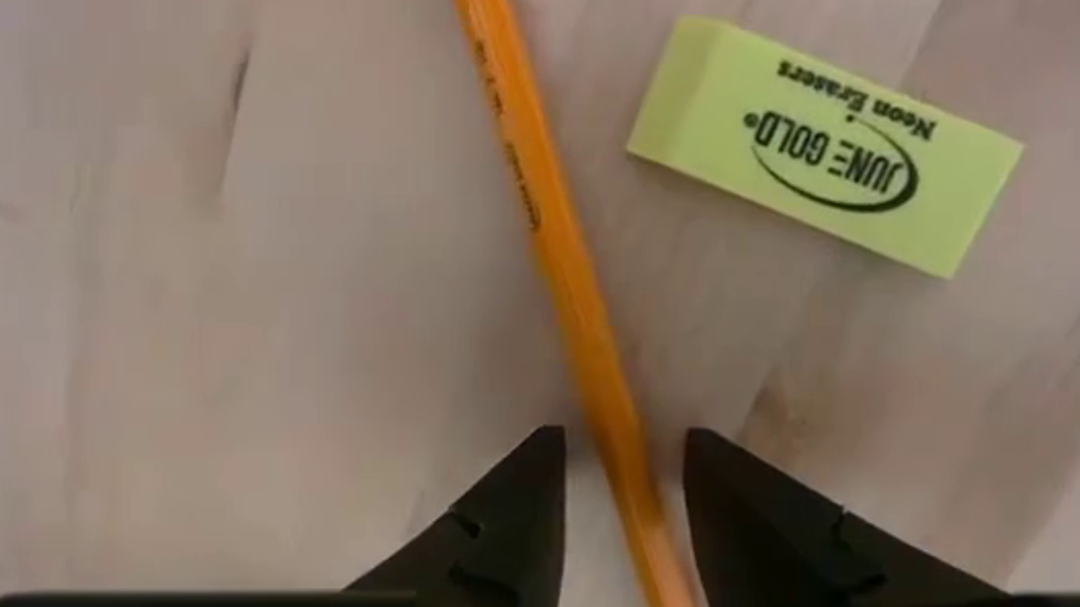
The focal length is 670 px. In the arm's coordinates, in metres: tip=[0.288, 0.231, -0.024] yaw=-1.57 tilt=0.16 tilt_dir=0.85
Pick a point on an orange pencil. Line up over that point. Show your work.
Orange pencil: pixel (533, 210)
Where the gripper would land: (634, 452)
Gap right in the picture ≈ -0.014 m
Gap up in the picture ≈ 0.039 m
Picture right, in the arm's axes = (cos(yaw), sin(yaw)) = (cos(-1.57), sin(-1.57)) = (0.001, -1.000)
Picture up, in the arm's axes = (-sin(yaw), cos(yaw)) = (1.000, 0.001)
Move = gap right × picture right + gap up × picture up = -0.014 × (0.001, -1.000) + 0.039 × (1.000, 0.001) = (0.039, 0.014) m
Goal = tip + move = (0.288, 0.231) + (0.039, 0.014) = (0.327, 0.245) m
Distance to move = √(0.039² + 0.014²) = 0.041 m
Lined up before moving (within 0.02 m)? 0.041 ≥ 0.02, so no
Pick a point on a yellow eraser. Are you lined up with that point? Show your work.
Yellow eraser: pixel (824, 148)
Where the gripper would land: (634, 452)
Gap right in the picture ≈ 0.021 m
Gap up in the picture ≈ 0.047 m
Picture right, in the arm's axes = (cos(yaw), sin(yaw)) = (cos(-1.57), sin(-1.57)) = (0.001, -1.000)
Picture up, in the arm's axes = (-sin(yaw), cos(yaw)) = (1.000, 0.001)
Move = gap right × picture right + gap up × picture up = 0.021 × (0.001, -1.000) + 0.047 × (1.000, 0.001) = (0.047, -0.021) m
Goal = tip + move = (0.288, 0.231) + (0.047, -0.021) = (0.335, 0.210) m
Distance to move = √(0.047² + (-0.021)²) = 0.051 m
Lined up (within 0.02 m)? 0.051 ≥ 0.02, so no
